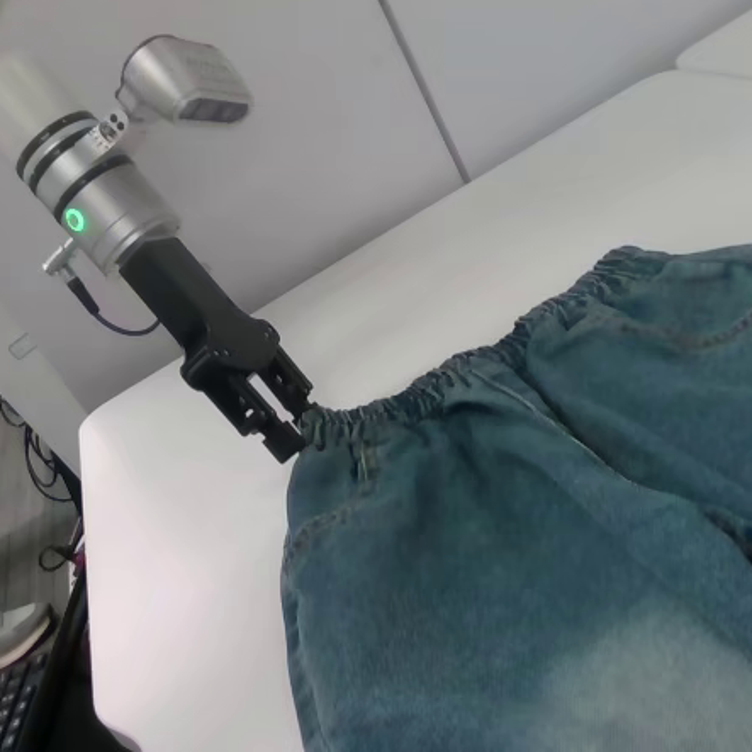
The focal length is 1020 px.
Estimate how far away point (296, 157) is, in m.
0.857
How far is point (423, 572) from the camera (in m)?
0.481
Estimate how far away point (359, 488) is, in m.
0.559
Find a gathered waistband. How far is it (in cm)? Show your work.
Location: (625, 267)
Edge pixels: (311, 444), (670, 255)
Apparent span = sqrt((670 - 311)^2 + (444 - 255)^2) = 406 px
Real span ≈ 23.6 cm
Distance = focal length * real span / apparent span = 1020 * 23.6 / 406 = 59.3 cm
